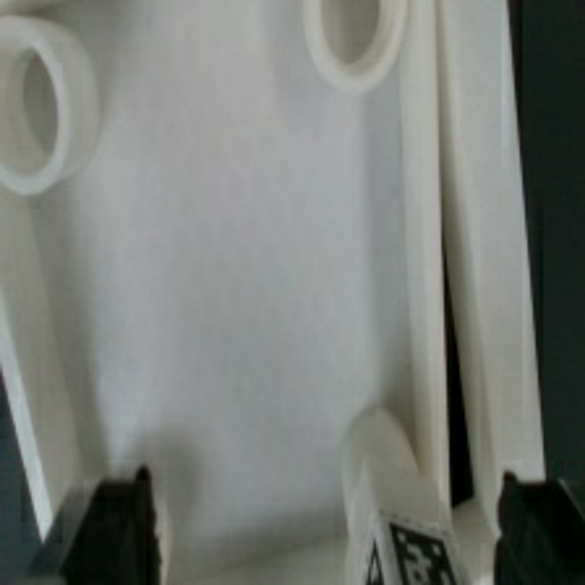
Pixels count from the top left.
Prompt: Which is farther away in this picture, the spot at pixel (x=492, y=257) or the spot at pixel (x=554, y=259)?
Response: spot at pixel (x=554, y=259)

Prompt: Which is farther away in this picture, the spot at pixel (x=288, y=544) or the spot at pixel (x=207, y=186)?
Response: spot at pixel (x=288, y=544)

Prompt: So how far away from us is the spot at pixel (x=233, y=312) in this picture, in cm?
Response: 18.2

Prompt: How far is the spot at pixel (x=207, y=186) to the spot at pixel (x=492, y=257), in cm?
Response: 11.3

